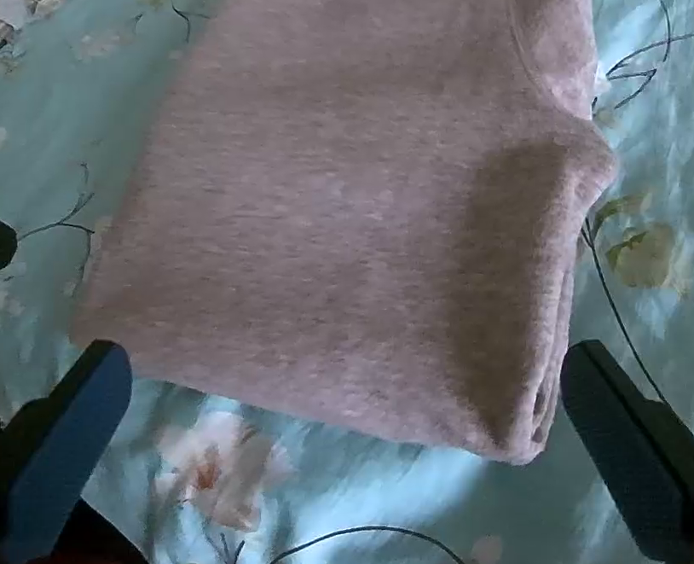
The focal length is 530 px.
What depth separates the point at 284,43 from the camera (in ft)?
0.789

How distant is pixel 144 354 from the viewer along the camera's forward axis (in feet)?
0.639

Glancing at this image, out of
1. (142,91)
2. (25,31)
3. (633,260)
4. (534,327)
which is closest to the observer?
(534,327)

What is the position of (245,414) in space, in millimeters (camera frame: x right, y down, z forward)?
(-41, 55, 209)

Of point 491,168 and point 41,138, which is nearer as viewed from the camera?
point 491,168

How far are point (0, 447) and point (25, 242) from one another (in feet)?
0.912

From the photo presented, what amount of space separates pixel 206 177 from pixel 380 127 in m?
0.077

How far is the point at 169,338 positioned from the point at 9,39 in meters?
0.512

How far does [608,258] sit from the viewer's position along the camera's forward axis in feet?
0.672

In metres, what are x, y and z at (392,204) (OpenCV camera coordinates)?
(0.016, -0.028, 0.187)

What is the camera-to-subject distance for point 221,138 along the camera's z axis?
22.2 centimetres

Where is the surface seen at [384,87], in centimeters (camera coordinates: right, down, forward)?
(1.5, -7.7, 20.0)

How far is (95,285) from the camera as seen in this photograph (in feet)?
0.699

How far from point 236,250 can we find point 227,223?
0.013 metres

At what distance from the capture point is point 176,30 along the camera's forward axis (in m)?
0.367

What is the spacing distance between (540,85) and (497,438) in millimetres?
123

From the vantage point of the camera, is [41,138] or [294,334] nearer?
[294,334]

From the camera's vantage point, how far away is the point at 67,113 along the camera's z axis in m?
0.356

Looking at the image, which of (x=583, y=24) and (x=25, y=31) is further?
(x=25, y=31)

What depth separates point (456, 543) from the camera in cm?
17.1

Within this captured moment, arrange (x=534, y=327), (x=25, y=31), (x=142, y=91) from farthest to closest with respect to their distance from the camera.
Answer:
1. (x=25, y=31)
2. (x=142, y=91)
3. (x=534, y=327)

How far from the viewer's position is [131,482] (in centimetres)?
21.2

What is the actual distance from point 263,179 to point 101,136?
191mm
